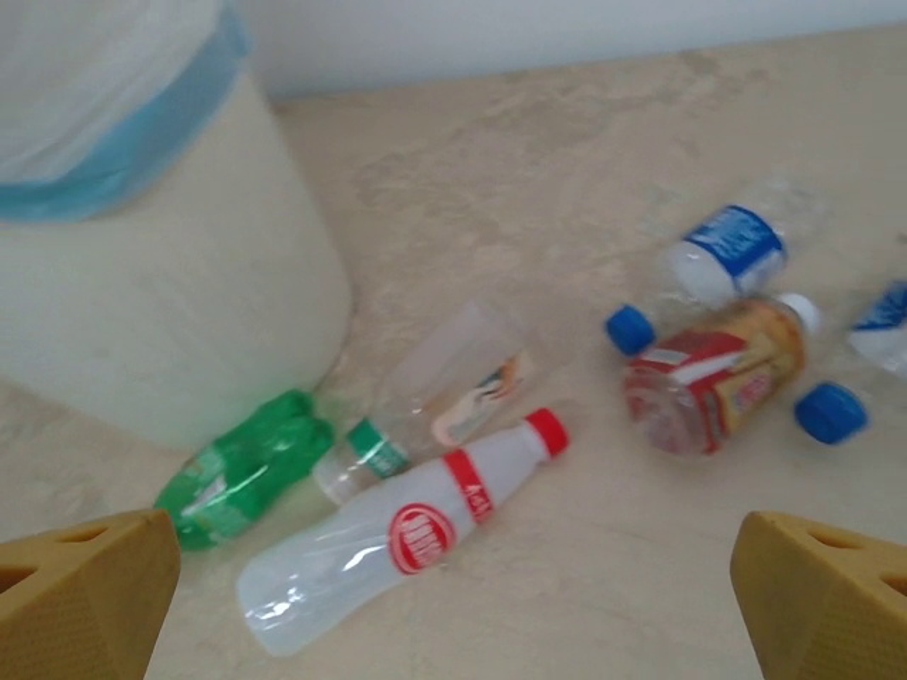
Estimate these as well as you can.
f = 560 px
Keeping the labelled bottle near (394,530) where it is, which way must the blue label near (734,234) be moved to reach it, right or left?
left
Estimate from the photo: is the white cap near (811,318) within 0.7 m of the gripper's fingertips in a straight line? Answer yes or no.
yes
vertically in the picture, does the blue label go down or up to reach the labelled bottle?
down
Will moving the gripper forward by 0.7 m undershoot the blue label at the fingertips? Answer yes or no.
no
